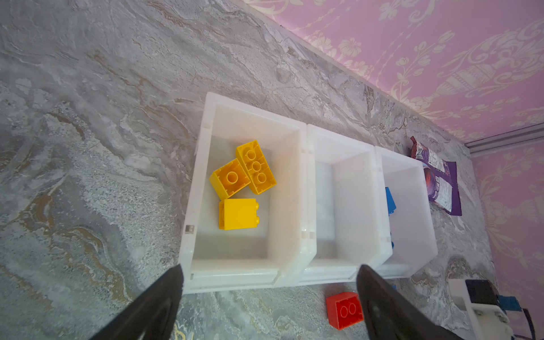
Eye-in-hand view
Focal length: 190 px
### Is the red lego located at (344,310) to be moved right or left in the image to line up with the gripper, which stays still?
left

### Does the yellow lego located at (250,156) sit farther than 1 centimetre from the gripper's aim axis? Reply YES or NO.
YES

### Determine whether the yellow lego located at (250,156) is down or up from the red lego located at (344,310) in the image.
up

